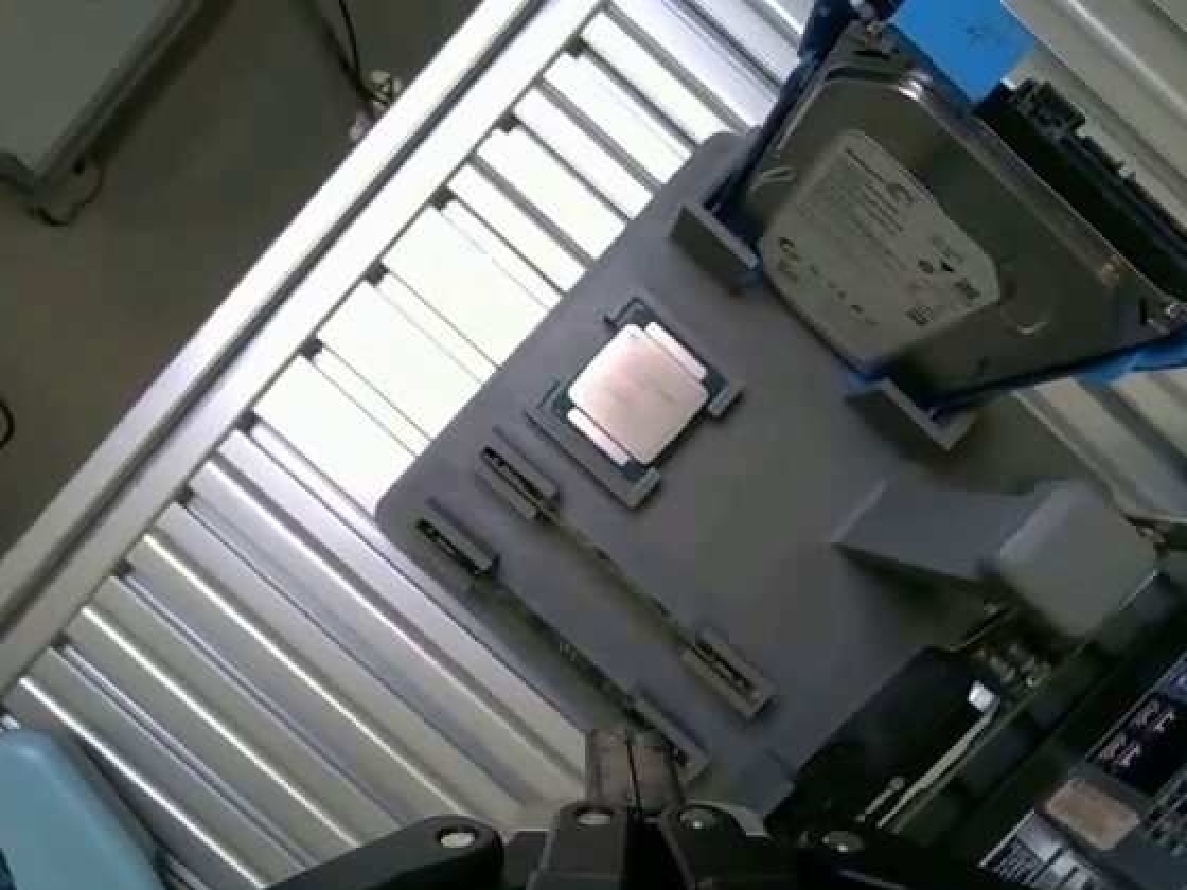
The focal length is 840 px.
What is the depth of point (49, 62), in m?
1.027
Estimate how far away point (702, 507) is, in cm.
32.8
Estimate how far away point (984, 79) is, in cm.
17.0
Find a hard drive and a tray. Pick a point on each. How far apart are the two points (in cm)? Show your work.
Hard drive: at (880, 223), depth ≈ 22.7 cm
Tray: at (836, 490), depth ≈ 32.7 cm
Difference across the image ≈ 7.3 cm
Depth difference = 32.7 - 22.7 = 10.0 cm
Distance = √(difference across the image² + depth difference²) = √(7.3² + 10.0²) = 12.4 cm
